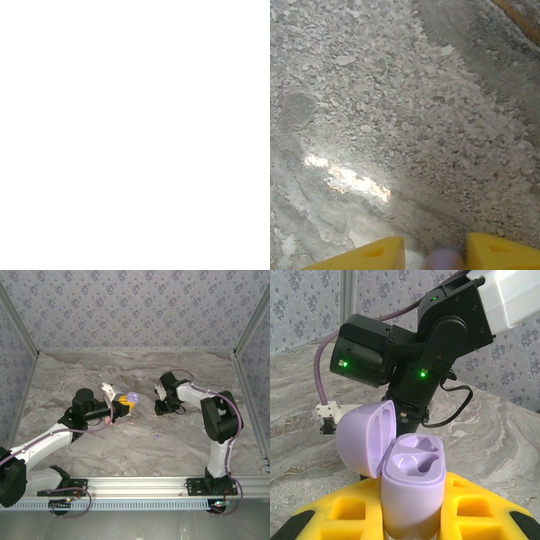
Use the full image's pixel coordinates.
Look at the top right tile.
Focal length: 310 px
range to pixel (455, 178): 3 inches.
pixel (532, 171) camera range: 3 inches.
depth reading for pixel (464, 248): 4 inches.
